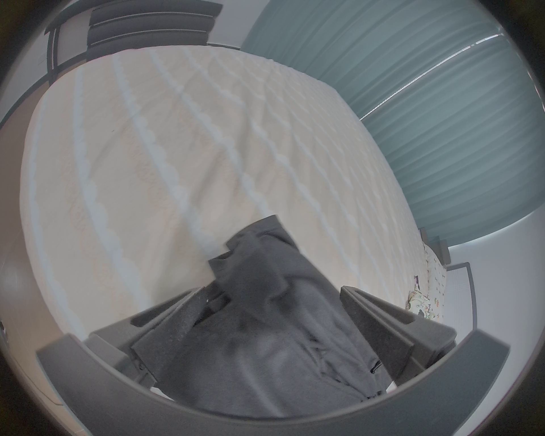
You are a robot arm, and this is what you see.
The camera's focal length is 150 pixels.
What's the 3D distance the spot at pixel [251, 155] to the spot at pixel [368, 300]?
Straight-line distance, the spot at pixel [251, 155] to the spot at pixel [368, 300]: 199 millimetres.
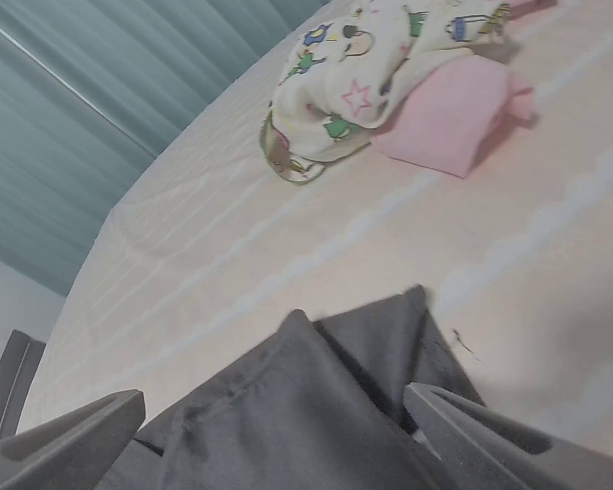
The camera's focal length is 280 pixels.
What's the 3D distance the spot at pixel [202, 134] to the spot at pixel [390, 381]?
Straight-line distance, the spot at pixel [202, 134] to the spot at pixel [390, 381]: 857 millimetres.
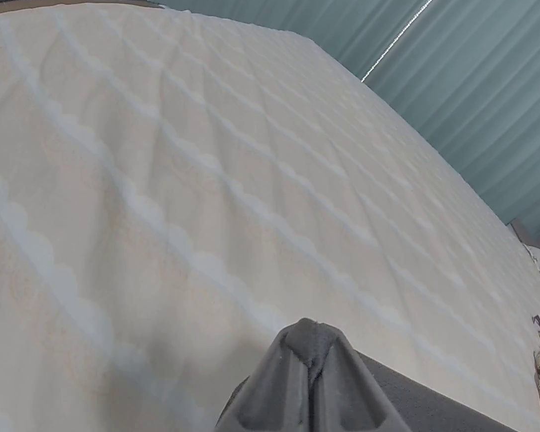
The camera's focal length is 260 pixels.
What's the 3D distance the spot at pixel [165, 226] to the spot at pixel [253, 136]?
Straight-line distance, the spot at pixel [165, 226] to the spot at pixel [253, 136]: 167 millimetres.
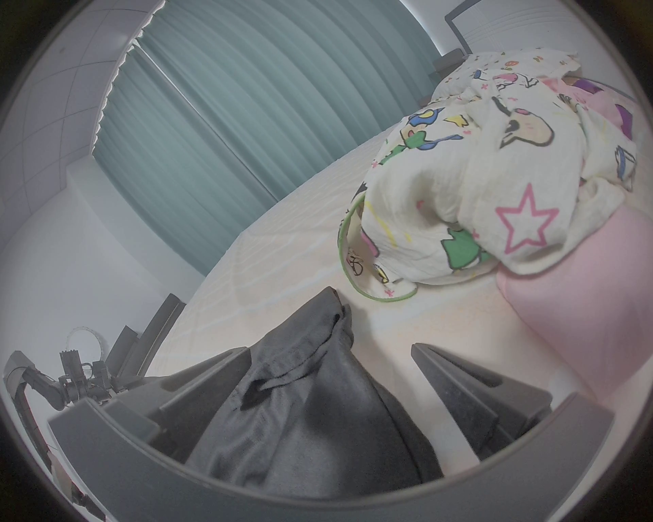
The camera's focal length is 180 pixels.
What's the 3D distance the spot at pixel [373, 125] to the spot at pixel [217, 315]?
Straight-line distance, the spot at pixel [373, 125] to the spot at pixel [217, 315]: 1415 millimetres.
